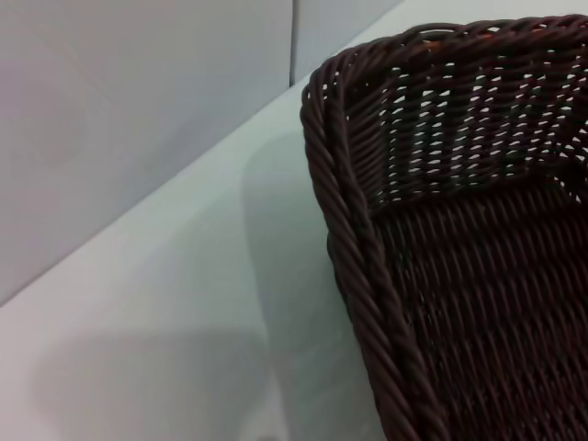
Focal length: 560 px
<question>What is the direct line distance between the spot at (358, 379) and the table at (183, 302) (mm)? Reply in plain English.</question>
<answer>The spot at (358, 379) and the table at (183, 302) are 108 millimeters apart.</answer>
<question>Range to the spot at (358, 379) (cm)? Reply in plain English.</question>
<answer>The z-distance from the camera to the spot at (358, 379) is 31.1 centimeters.</answer>
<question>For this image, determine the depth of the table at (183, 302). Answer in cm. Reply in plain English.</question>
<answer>The table at (183, 302) lies at roughly 32.2 centimeters from the camera.</answer>
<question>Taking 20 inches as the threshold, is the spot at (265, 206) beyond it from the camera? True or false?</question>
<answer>False</answer>
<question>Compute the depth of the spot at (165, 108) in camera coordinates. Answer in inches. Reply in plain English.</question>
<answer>Looking through the camera, the spot at (165, 108) is about 11.9 inches away.</answer>
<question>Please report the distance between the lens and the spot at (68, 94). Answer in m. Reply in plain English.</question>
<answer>Along the camera's viewing axis, the spot at (68, 94) is 0.248 meters out.</answer>
